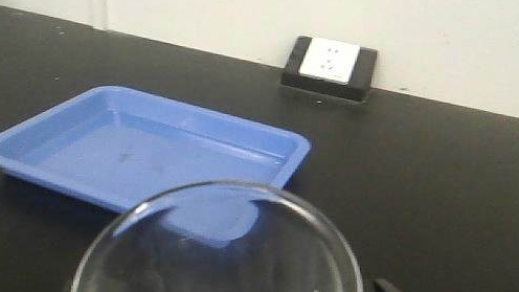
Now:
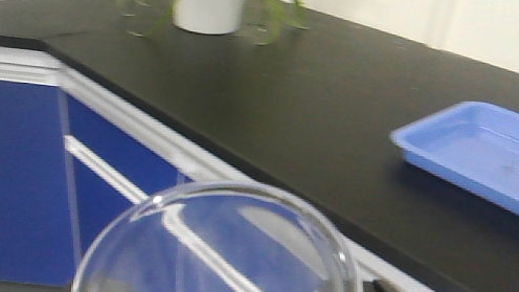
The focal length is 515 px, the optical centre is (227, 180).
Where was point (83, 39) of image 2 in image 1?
out of view
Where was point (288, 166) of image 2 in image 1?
out of view
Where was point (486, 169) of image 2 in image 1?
[101, 162]
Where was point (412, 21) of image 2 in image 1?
[72, 2]
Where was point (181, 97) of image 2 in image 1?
out of view
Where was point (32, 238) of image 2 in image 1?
out of view
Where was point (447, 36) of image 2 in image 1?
[108, 14]
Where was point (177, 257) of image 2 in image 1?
out of view
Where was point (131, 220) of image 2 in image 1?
moved
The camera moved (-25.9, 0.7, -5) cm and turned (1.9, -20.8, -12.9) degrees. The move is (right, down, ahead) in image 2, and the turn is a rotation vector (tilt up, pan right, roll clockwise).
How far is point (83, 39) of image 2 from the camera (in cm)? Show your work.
Same point in image 1: out of view, so can't triangulate
Depth by eye: about 101.7 cm
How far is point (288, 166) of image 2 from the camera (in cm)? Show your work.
Same point in image 1: out of view, so can't triangulate
Depth by eye: about 65.7 cm
